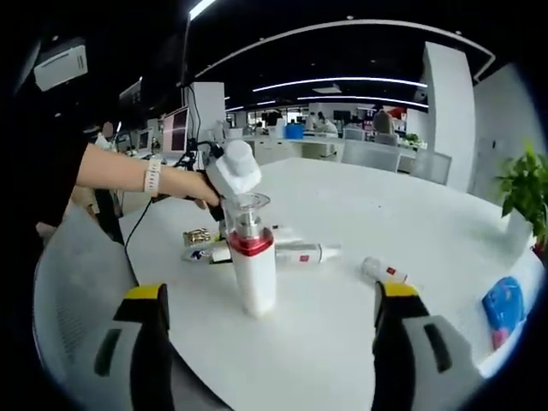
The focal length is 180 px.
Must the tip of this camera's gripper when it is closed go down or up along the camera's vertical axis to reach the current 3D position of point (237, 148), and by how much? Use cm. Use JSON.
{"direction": "up", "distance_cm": 12.9}

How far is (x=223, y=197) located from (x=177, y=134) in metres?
0.665

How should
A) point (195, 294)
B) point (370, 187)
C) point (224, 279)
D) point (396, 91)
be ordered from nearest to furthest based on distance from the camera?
point (195, 294) < point (224, 279) < point (370, 187) < point (396, 91)

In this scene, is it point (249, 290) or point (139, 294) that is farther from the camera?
point (249, 290)

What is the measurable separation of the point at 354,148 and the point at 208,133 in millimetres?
3725

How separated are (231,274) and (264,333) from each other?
12.7 cm

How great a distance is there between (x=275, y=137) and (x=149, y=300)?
310.6 cm

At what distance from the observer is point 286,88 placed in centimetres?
462.5

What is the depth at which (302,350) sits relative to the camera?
6.31 inches

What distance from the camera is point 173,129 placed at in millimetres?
740

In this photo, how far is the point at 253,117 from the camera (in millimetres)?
5069

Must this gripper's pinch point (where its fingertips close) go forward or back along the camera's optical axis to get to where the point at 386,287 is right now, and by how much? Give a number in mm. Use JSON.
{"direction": "back", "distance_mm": 44}

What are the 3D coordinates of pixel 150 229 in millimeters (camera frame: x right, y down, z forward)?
(-357, 73, 438)

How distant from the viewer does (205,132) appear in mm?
3860

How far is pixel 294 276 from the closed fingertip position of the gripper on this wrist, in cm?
17.0

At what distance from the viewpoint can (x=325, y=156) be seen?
4053mm

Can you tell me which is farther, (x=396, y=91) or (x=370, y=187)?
(x=396, y=91)

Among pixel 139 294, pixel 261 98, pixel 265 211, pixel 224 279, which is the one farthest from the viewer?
pixel 261 98

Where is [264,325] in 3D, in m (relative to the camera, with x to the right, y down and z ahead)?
(-0.010, 0.160, 0.199)

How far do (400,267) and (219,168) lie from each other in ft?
1.162

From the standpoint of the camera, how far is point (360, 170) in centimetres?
89.9

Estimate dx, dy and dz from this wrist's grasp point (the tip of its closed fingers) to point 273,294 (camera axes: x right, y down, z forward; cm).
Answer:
(-0.9, 6.1, 8.2)

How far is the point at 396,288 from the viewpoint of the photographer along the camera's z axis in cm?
7.9

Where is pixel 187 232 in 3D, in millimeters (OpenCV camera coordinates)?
(-215, 71, 417)

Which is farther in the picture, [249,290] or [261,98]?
[261,98]

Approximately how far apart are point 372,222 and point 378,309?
39.3 centimetres

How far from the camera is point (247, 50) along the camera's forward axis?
2564 mm
